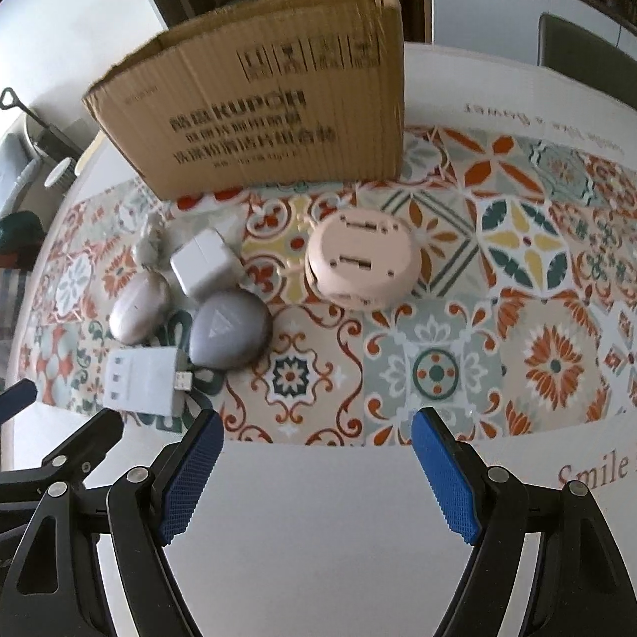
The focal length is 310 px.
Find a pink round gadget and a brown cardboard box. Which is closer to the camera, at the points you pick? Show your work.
Pink round gadget: pixel (363, 256), depth ≈ 17.1 cm
Brown cardboard box: pixel (283, 88), depth ≈ 14.4 cm
Comparison: 14.4 < 17.1
Answer: brown cardboard box
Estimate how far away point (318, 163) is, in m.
0.211
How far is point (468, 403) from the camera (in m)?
0.167
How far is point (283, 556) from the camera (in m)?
0.157
